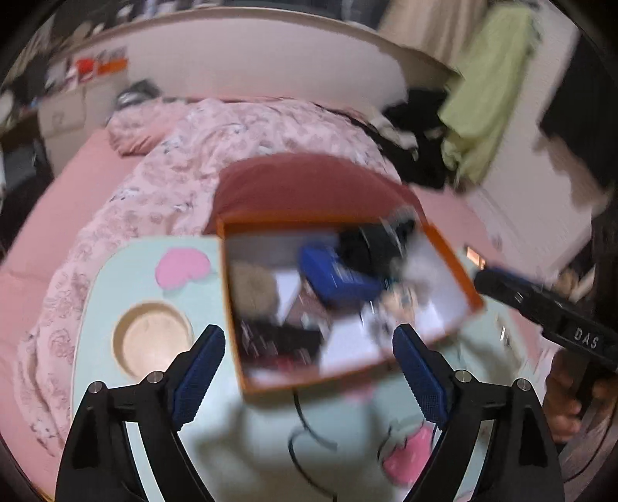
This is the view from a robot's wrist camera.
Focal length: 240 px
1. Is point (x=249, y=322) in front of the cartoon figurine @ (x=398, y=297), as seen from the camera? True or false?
true
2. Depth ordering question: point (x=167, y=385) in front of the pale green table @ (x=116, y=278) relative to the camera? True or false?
true
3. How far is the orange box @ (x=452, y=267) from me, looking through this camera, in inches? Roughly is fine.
Somewhere near 9 in.
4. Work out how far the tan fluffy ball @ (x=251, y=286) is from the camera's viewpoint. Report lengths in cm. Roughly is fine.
19 cm or so.
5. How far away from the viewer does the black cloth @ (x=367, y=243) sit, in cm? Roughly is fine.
Its depth is about 20 cm.
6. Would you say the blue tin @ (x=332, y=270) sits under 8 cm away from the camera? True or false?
false
